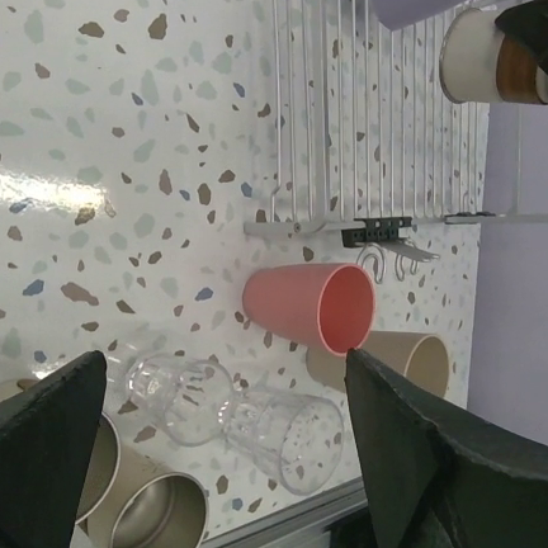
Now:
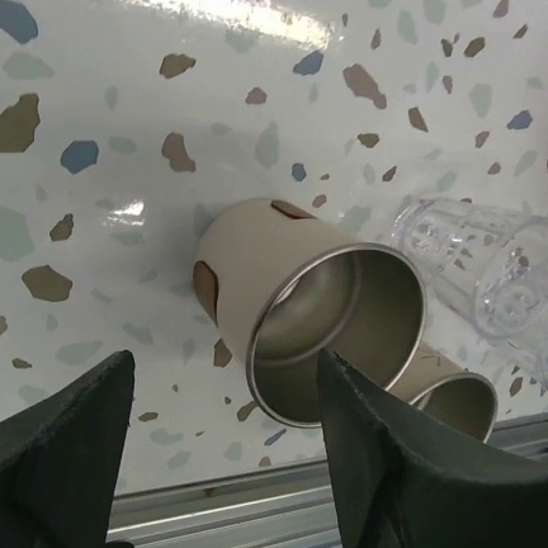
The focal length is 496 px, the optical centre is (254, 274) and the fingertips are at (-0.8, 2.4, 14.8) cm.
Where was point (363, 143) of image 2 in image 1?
[86, 329]
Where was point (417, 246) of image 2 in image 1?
[140, 391]
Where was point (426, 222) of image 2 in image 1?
[146, 373]
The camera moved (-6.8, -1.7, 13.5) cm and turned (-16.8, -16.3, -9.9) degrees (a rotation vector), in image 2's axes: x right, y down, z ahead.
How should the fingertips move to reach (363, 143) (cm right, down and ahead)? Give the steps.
In image 1: (86, 329)
Lens distortion: small
Without the rotation = (86, 329) rotated by (16.8, 16.3, 9.9) degrees = (238, 166)
Shift in x = 238 − 363 = -125 px
Pixels from centre = 238 − 254 = -16 px
Depth = (focal length × move right − pixels from centre × move ahead) / shift = (496 × (-6.8) − (-16) × 13.5) / (-125) = (-3372.8 − (-216)) / (-125) = -3156.8 / (-125) = 25.3 cm
Right of the camera = (x − centre x) × depth / focal length = (363 − 254) × 25.3 / 496 = 5.6 cm
Down from the camera = (y − centre y) × depth / focal length = (143 − 274) × 25.3 / 496 = -6.7 cm
Offset = (right, down, depth) − fingertips = (5.6, -6.7, 25.3) − (-0.8, 2.4, 14.8) = (6.4, -9.1, 10.5) cm
Between the fingers? no
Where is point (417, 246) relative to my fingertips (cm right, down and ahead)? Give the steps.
In image 1: (140, 391)
Lens distortion: small
Without the rotation = (140, 391) rotated by (16.8, 16.3, 9.9) degrees = (279, 234)
Shift in x = 279 − 417 = -138 px
Pixels from centre = 279 − 254 = 25 px
Depth = (focal length × move right − pixels from centre × move ahead) / shift = (496 × (-6.8) − 25 × 13.5) / (-138) = (-3372.8 − 337.5) / (-138) = -3710.3 / (-138) = 26.9 cm
Right of the camera = (x − centre x) × depth / focal length = (417 − 254) × 26.9 / 496 = 8.8 cm
Down from the camera = (y − centre y) × depth / focal length = (246 − 274) × 26.9 / 496 = -1.5 cm
Offset = (right, down, depth) − fingertips = (8.8, -1.5, 26.9) − (-0.8, 2.4, 14.8) = (9.6, -3.9, 12.1) cm
Between the fingers? no
